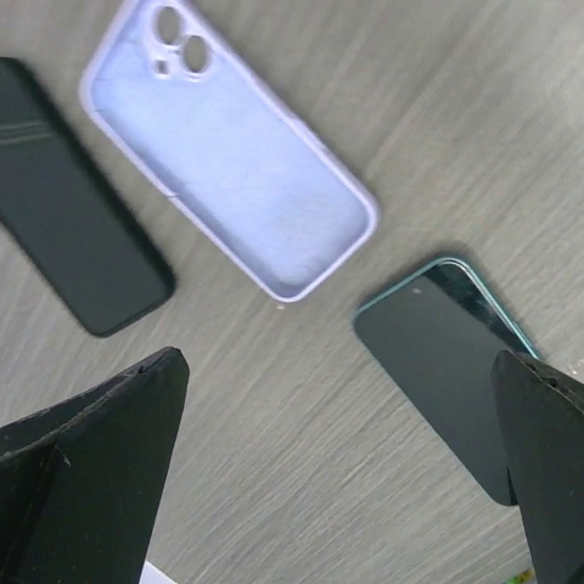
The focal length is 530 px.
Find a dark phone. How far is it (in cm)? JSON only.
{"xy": [18, 155], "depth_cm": 28.2}
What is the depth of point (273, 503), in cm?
35.3
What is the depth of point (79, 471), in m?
0.087
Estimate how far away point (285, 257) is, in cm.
27.4
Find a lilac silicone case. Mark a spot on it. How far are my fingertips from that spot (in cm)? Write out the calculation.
Where the fingertips would meet: at (346, 358), depth: about 14.9 cm
Lilac silicone case: at (234, 158), depth: about 26.0 cm
Forward = object depth - fingertip depth = 26.0 - 14.9 = 11.1 cm
Right of the fingertips: about -5.8 cm
Down from the fingertips: about -8.5 cm
Straight-line distance = sqrt(forward^2 + right^2 + down^2) = sqrt(11.1^2 + (-5.8)^2 + (-8.5)^2) = 15.1 cm
